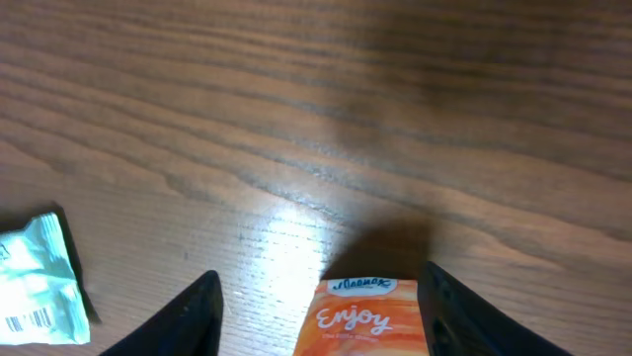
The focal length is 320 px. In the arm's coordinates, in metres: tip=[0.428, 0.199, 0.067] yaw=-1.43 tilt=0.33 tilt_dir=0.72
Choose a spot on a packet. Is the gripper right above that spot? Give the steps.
Packet: pixel (42, 312)
Where the gripper would land: (340, 222)
Error right in the image: about -0.181 m
Error up in the image: about -0.064 m
Image right, in the arm's axes = (cos(yaw), sin(yaw)) = (cos(-1.43), sin(-1.43)) = (0.140, -0.990)
Image up, in the arm's axes = (-sin(yaw), cos(yaw)) = (0.990, 0.140)
Move = error right * image right + error up * image up = -0.181 * (0.140, -0.990) + (-0.064) * (0.990, 0.140) = (-0.089, 0.170) m
Goal = tip + move = (0.428, 0.199) + (-0.089, 0.170) = (0.339, 0.369) m
Distance to move = sqrt((-0.089)^2 + 0.170^2) = 0.192 m
Lined up (within 0.02 m)? 0.192 >= 0.02, so no
